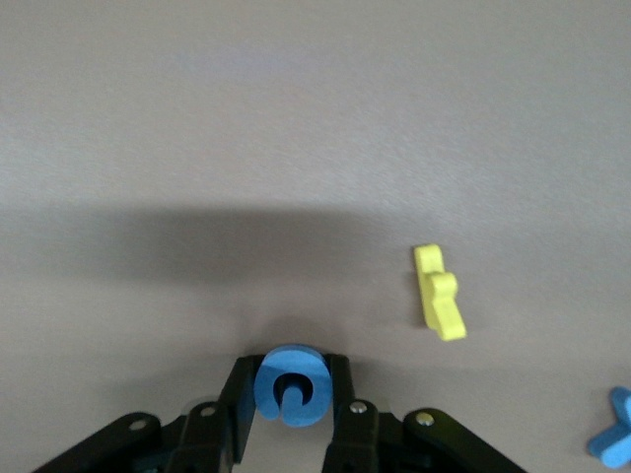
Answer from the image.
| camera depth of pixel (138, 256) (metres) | 0.153 |
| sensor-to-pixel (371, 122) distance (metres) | 0.150 |
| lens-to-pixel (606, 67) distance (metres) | 0.150 |
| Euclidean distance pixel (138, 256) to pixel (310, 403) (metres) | 0.089 |
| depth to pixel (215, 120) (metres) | 0.150 |
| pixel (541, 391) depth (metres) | 0.159 |
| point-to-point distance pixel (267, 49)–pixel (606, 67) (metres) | 0.134 |
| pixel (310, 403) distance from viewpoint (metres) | 0.146 |
